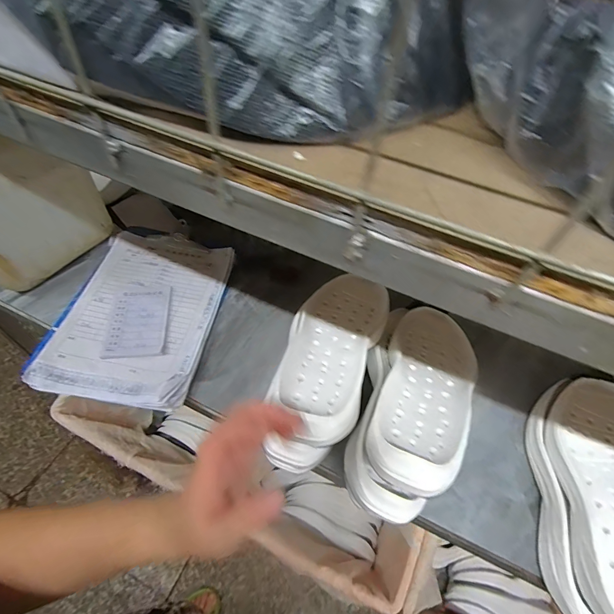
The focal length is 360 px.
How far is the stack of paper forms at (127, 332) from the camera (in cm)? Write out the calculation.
Opposite edges: (160, 236), (99, 401)
True size ≈ 27.5 cm
Apparent size = √((160 - 99)² + (401 - 236)²) = 176 px
Depth = focal length · true size / apparent size = 360 · 27.5 / 176 = 56.2 cm
